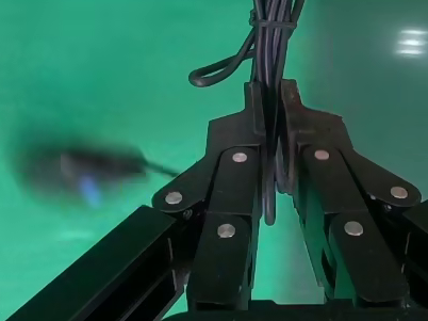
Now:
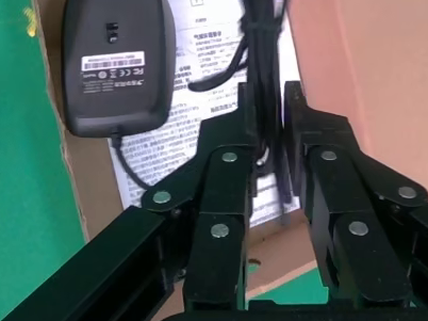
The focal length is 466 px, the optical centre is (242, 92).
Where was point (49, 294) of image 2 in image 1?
on the gripper
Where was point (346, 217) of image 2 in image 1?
on the gripper
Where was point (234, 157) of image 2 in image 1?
on the gripper
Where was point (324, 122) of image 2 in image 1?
on the gripper
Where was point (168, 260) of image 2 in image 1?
on the gripper
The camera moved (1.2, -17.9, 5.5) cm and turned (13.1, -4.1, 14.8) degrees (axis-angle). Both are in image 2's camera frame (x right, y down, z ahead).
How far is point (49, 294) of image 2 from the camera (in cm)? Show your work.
Match in image 1: it moves with the camera, so can't triangulate
Estimated depth ~ 7.5 cm
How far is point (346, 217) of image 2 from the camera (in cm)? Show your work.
Match in image 1: it moves with the camera, so can't triangulate
Estimated depth ~ 9.1 cm
